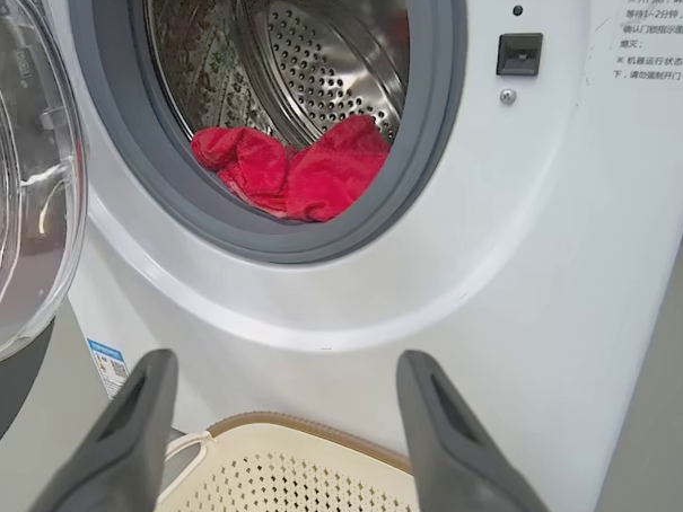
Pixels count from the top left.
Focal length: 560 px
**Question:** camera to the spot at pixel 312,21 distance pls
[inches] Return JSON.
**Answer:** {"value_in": 26.7}

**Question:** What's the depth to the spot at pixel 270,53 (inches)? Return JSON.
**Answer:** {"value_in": 27.6}

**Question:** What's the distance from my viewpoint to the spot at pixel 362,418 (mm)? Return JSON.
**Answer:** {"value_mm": 494}

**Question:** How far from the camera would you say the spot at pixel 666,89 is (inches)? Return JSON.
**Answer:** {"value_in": 11.0}

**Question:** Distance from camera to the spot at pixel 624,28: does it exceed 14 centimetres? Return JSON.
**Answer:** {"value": true}

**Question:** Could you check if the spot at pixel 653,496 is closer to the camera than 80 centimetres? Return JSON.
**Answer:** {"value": true}

